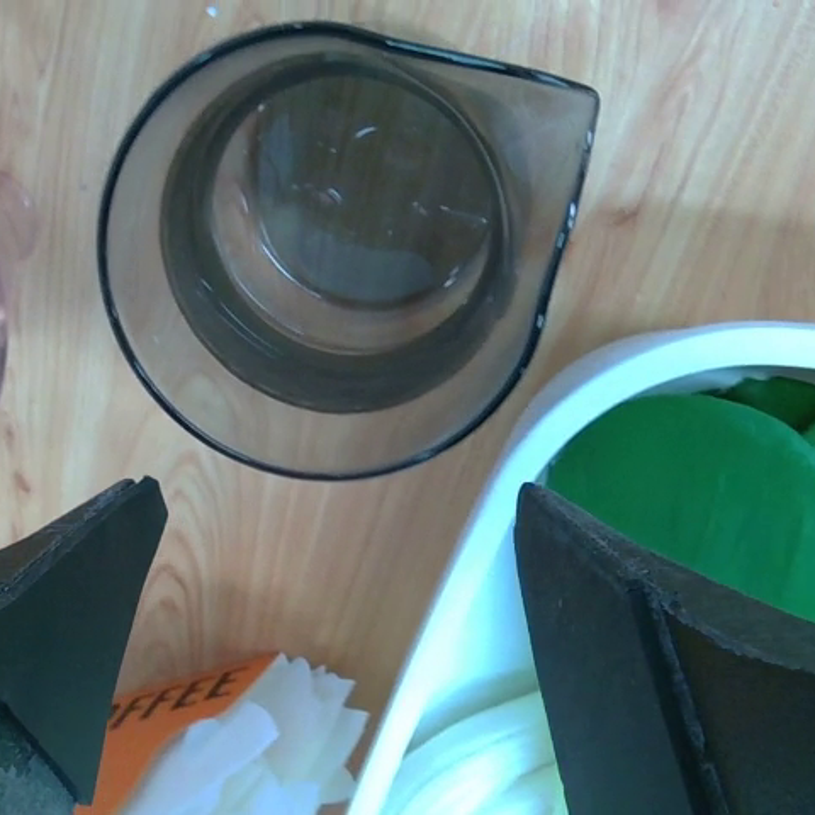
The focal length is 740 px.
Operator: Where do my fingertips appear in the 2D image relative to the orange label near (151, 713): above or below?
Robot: above
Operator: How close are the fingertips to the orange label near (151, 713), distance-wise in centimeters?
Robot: 19.4
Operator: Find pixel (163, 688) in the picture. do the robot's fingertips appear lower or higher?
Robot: higher
